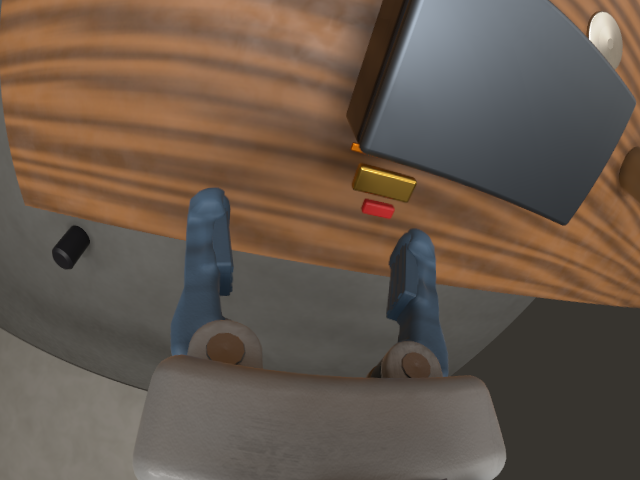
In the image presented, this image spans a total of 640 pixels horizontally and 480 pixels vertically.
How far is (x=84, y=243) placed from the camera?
1367 mm

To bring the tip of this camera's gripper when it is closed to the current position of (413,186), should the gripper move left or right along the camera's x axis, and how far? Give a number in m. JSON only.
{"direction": "right", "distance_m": 0.076}

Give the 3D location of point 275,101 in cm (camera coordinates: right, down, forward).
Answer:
(-4.5, -14.0, 26.5)

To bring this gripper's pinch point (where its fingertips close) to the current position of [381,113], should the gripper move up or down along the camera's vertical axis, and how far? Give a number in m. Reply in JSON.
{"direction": "up", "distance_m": 0.080}

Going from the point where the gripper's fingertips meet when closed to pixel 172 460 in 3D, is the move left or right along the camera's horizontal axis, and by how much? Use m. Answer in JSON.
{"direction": "left", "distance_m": 0.019}

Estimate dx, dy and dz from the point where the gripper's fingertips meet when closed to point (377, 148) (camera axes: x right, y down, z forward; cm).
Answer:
(4.3, -6.0, 7.2)

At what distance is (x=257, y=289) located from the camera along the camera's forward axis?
5.605 ft

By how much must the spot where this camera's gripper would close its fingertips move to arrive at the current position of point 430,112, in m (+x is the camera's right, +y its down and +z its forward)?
(0.079, -0.084, 0.053)

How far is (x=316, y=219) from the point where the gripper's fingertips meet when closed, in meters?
0.24

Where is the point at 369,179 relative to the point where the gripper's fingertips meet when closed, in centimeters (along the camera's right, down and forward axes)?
(3.9, -4.1, 8.8)

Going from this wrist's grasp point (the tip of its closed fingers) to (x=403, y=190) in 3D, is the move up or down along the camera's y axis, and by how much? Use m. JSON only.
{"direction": "up", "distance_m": 0.034}

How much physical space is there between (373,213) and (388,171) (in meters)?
0.04

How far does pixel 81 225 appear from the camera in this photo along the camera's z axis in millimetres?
1351

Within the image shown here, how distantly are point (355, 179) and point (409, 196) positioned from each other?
47 millimetres

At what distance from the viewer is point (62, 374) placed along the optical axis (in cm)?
268.3

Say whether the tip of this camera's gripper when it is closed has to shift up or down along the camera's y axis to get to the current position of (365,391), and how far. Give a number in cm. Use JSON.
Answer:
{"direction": "down", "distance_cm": 3.3}

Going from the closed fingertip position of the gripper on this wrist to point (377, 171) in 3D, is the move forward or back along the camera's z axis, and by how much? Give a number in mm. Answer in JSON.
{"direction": "forward", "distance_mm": 85}

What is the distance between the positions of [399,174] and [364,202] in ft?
0.12

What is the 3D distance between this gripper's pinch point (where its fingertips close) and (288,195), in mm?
221

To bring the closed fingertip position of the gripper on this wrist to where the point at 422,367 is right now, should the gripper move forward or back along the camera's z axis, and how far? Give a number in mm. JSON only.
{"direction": "back", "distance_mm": 53}
